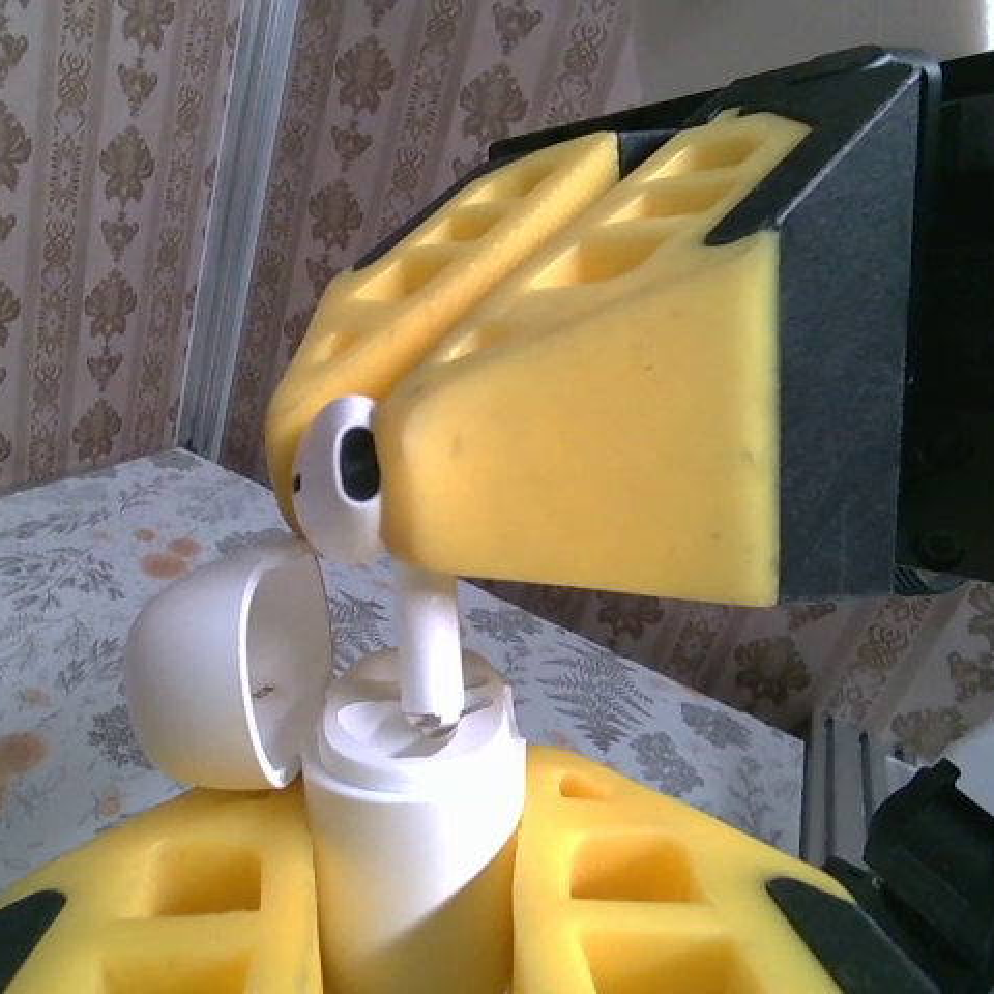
Comparing the real sizes of the white earbud and the lid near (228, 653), the larger is the lid.
the on-screen vertical direction for getting the white earbud to the lid is down
